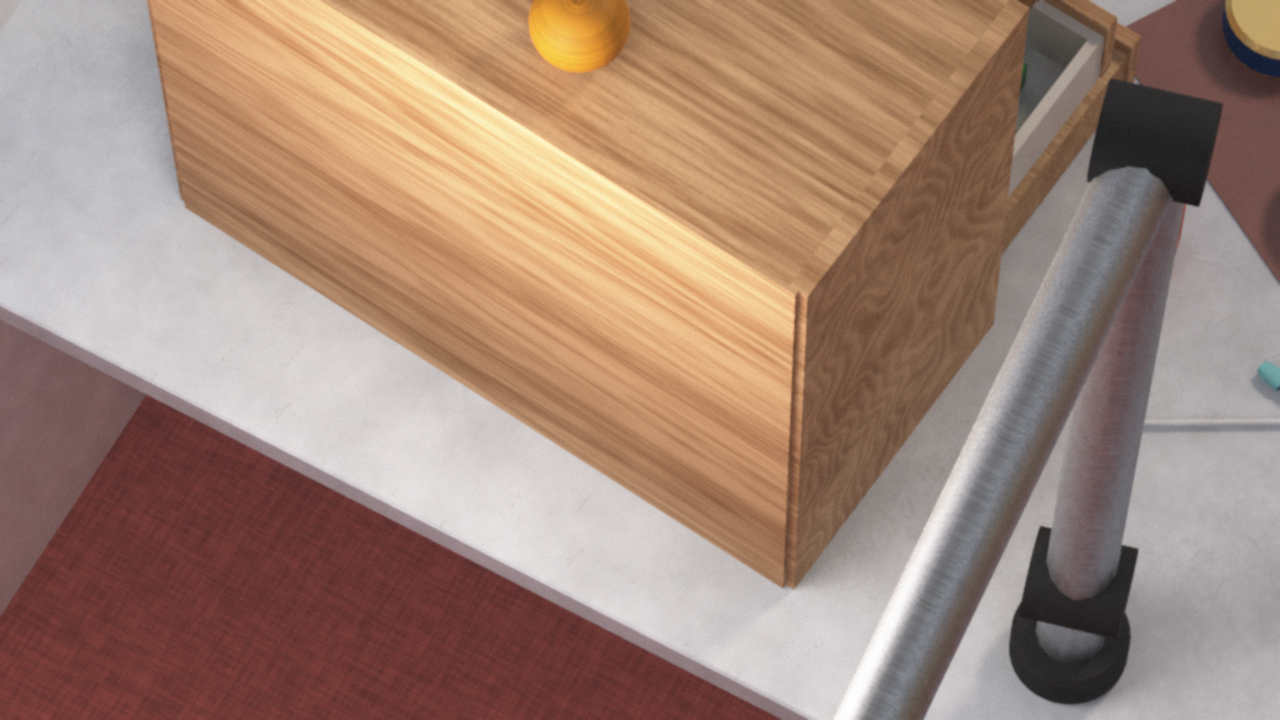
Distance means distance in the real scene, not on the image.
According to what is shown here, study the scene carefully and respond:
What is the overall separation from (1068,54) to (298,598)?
103.7 centimetres

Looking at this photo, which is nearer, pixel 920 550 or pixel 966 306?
pixel 920 550

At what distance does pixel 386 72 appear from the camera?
355.8 centimetres

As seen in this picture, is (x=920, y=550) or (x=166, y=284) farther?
(x=166, y=284)

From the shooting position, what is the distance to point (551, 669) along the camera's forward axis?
461.8 centimetres

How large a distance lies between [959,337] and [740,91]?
414 mm

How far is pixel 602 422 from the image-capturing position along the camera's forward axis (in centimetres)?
380.3

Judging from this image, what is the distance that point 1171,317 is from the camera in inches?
154.63

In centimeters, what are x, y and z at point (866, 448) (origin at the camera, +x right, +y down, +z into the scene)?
(15.0, 5.9, 379.8)

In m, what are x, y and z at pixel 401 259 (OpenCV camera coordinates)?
(-0.158, -0.067, 3.794)

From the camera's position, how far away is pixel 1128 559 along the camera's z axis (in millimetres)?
3693

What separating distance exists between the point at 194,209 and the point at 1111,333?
0.81 m

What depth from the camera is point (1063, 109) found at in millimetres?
3856

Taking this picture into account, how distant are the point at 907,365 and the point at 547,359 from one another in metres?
0.24

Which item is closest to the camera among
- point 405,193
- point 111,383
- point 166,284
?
point 405,193

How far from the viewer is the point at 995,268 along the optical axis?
151.09 inches

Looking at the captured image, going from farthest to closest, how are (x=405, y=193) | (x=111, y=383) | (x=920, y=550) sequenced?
(x=111, y=383), (x=405, y=193), (x=920, y=550)

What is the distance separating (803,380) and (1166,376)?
44.4 centimetres

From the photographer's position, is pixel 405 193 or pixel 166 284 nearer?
pixel 405 193

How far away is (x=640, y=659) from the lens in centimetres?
462.1

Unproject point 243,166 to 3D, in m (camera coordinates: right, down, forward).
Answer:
(-0.266, -0.130, 3.838)

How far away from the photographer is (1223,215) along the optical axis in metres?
3.96

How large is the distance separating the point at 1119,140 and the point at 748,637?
698 millimetres
